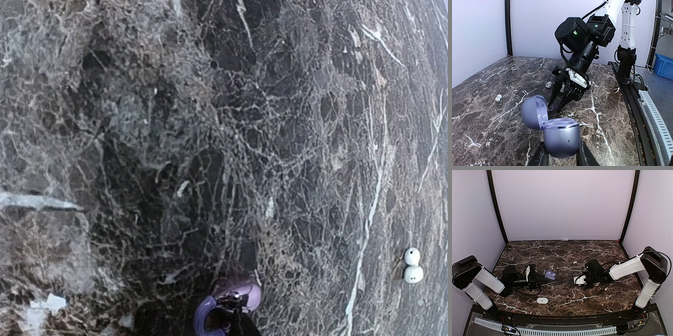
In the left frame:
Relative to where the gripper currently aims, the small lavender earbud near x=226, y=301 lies 1.1cm right and 0.1cm up.
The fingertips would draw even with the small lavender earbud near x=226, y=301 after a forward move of 1.1cm.
